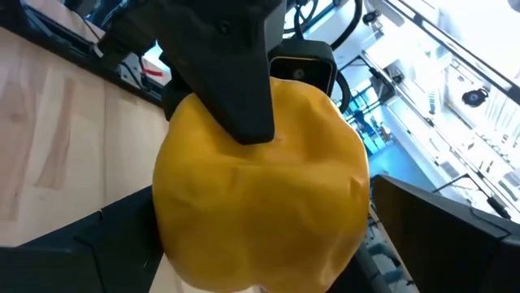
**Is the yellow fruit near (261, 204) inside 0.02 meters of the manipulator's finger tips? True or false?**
False.

